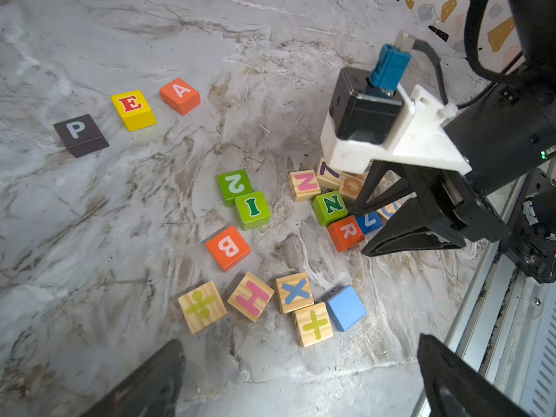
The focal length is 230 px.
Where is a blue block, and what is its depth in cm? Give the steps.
Position in the image: (345, 307)
Opposite edges: (331, 319), (359, 298)
Apparent span = √((359 - 331)² + (319 - 298)²) = 35 px
Actual span ≈ 3.4 cm
Distance from the camera = focal length · actual span / apparent span = 230 · 3.4 / 35 = 22.3 cm
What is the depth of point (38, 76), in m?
0.245
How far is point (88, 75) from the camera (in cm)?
26.1
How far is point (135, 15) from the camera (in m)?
0.312
